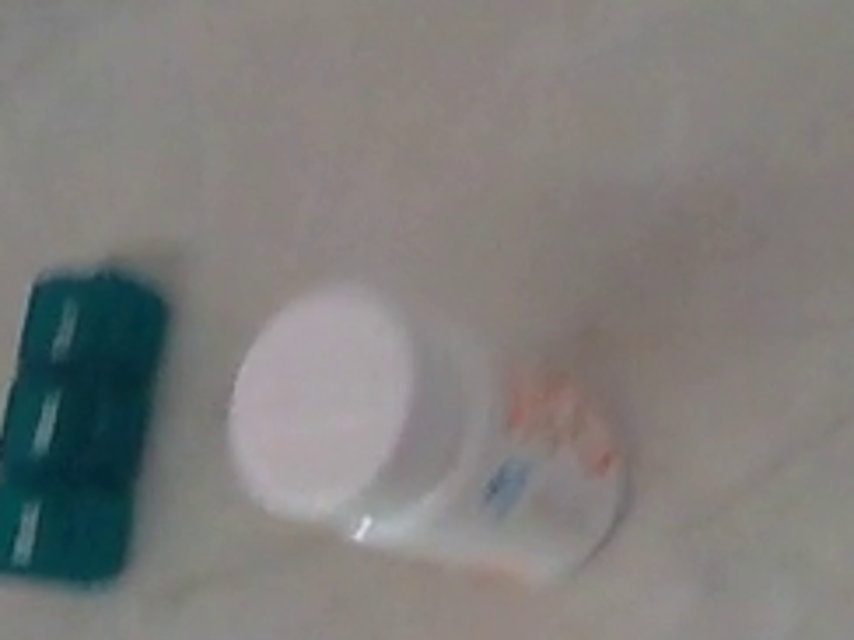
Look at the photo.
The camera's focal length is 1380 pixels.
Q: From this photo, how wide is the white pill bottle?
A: around 0.042 m
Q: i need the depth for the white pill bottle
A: around 0.233 m
